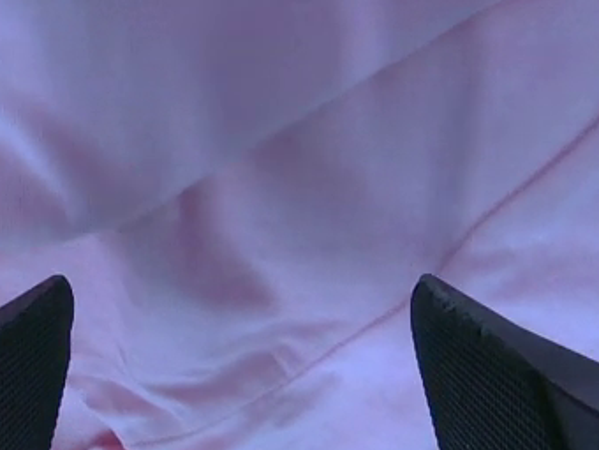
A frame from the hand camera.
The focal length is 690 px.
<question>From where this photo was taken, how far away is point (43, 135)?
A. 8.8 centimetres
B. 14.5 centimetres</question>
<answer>B.</answer>
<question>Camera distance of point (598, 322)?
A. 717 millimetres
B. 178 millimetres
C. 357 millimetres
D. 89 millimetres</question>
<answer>B.</answer>
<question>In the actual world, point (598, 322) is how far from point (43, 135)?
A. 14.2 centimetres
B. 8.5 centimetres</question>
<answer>A.</answer>
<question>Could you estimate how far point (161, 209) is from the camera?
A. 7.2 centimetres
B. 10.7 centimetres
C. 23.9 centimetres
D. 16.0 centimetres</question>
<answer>D.</answer>
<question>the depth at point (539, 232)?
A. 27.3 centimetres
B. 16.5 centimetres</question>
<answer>B.</answer>
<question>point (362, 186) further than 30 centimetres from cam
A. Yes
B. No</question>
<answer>B.</answer>
